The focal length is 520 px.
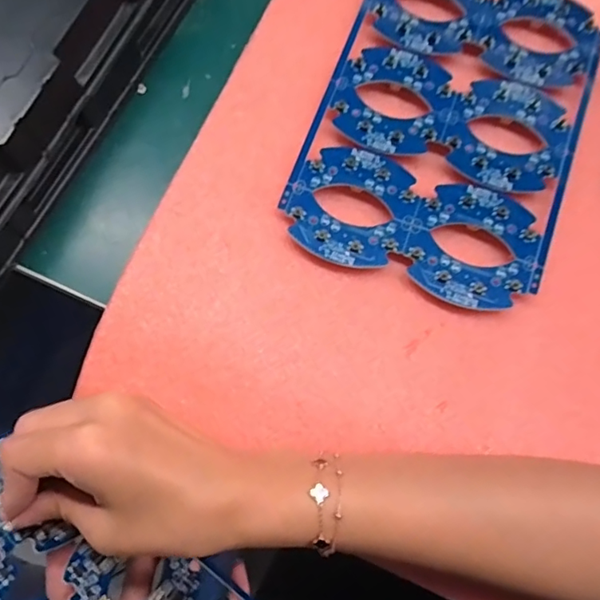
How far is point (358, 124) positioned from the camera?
0.991 ft

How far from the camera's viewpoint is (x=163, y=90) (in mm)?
329

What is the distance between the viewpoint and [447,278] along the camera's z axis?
274 mm

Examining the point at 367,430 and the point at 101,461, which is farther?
the point at 367,430

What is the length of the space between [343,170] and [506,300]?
10.9 cm

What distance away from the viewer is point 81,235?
0.31 m

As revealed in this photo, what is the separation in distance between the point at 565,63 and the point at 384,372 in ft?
0.70

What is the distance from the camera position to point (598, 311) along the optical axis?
0.28 m

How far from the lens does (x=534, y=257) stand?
0.28 meters

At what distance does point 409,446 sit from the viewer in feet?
0.84

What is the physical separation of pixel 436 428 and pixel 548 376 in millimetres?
62

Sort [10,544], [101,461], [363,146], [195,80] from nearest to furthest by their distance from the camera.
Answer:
1. [101,461]
2. [10,544]
3. [363,146]
4. [195,80]

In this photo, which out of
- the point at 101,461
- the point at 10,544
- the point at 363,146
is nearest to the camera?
the point at 101,461

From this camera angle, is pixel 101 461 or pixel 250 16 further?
pixel 250 16

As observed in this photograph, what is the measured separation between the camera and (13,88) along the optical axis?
26.4 cm

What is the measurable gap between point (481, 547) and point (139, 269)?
0.675 ft

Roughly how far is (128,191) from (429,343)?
7.85 inches

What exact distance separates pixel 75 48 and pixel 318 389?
0.729 ft

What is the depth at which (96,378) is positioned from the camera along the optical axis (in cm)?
26.9

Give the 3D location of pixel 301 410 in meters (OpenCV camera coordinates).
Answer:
(0.000, 0.056, 0.261)

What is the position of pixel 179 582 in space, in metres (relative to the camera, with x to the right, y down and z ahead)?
(-0.065, 0.153, 0.270)

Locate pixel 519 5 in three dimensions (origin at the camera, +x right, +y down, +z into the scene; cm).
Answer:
(13.2, -17.8, 33.9)

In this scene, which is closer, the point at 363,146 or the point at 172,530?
the point at 172,530
